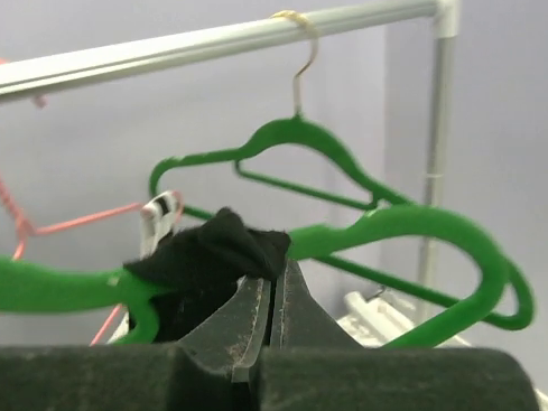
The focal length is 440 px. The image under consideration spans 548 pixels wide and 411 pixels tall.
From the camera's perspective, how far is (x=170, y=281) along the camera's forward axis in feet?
0.472

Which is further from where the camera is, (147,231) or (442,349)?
(147,231)

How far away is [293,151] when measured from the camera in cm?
65.6

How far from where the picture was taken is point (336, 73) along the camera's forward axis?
646mm

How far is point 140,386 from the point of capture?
3.3 centimetres

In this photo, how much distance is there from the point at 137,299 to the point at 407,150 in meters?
0.645

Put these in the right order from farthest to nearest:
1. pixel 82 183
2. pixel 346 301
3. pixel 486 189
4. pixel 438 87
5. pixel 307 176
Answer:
pixel 346 301 > pixel 307 176 > pixel 486 189 > pixel 82 183 > pixel 438 87

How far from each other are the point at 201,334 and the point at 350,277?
78.0 centimetres

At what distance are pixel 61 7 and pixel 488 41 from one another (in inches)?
19.30

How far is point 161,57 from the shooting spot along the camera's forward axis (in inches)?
11.41

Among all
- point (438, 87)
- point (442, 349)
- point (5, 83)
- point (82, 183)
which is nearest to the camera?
point (442, 349)

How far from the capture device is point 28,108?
17.68 inches

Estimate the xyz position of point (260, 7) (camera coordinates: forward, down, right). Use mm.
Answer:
(545, -244, -16)

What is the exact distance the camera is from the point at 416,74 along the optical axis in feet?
2.157

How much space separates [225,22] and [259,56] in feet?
0.201

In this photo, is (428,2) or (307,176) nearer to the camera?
(428,2)

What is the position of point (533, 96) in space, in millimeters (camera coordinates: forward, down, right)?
(517, -132, 316)

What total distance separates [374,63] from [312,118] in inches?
5.51

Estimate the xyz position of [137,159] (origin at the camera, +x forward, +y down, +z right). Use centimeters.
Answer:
(53.0, -5.4, -16.2)

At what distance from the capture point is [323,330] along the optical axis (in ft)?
0.277

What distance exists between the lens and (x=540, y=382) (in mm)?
643

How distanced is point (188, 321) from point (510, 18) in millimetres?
545

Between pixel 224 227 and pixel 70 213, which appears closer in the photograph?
pixel 224 227
